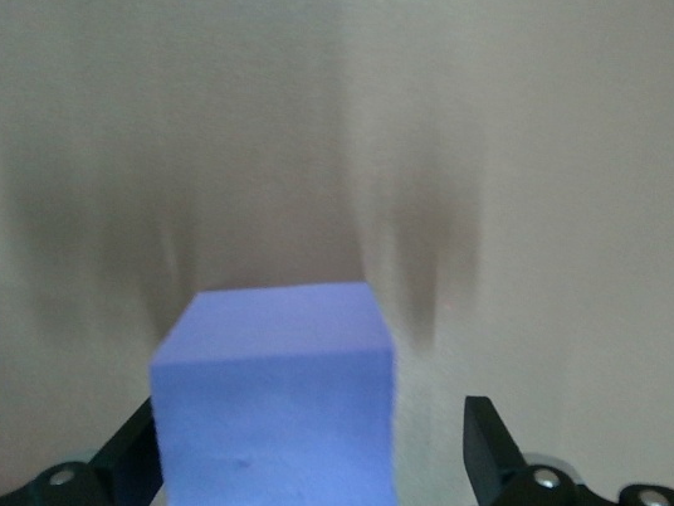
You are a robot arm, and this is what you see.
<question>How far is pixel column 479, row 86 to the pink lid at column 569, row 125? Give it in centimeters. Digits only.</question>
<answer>not in this picture</answer>
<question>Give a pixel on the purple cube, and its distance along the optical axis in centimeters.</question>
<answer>column 274, row 417, 11.6 centimeters</answer>
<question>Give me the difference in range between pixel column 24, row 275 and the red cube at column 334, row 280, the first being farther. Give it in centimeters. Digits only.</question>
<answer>not visible</answer>
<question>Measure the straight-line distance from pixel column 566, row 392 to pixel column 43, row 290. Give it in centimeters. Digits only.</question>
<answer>19.9</answer>
